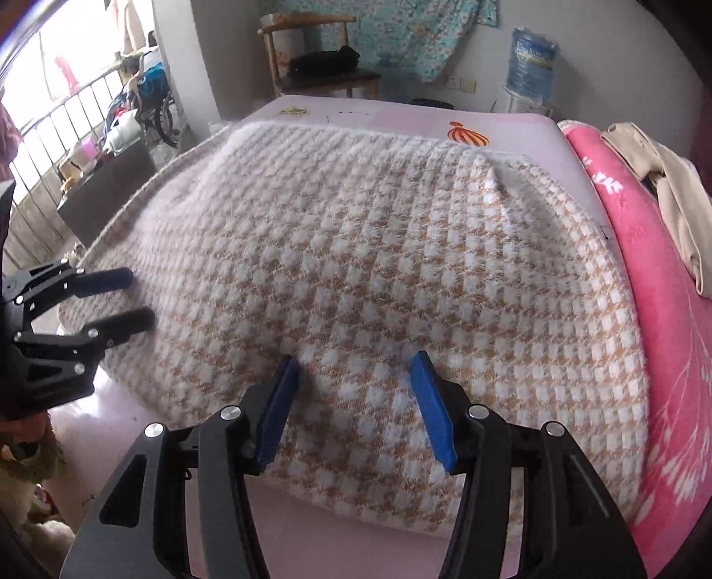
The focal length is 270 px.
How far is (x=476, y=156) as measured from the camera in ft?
0.574

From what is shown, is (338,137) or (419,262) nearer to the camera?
(419,262)

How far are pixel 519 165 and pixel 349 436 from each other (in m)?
0.243

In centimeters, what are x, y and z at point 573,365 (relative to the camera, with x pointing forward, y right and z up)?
(10.2, 11.3, -3.6)

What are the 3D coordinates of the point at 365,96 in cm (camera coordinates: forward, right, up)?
(112.6, 7.2, 100.2)

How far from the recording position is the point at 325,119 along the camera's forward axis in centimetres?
36.4

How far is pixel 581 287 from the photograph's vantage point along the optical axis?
122 mm

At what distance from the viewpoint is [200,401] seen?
11.6cm

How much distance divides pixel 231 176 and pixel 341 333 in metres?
0.147

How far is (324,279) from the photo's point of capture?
5.19 inches

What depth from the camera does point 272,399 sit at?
0.084 meters

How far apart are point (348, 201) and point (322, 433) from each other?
0.125 meters

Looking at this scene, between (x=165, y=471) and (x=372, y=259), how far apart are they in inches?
4.83

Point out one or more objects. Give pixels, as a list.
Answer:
- pink blanket [694,379]

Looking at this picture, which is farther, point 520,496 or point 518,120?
point 518,120

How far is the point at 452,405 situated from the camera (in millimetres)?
79

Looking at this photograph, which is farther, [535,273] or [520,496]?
[535,273]

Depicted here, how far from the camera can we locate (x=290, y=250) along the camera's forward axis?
14.0 cm
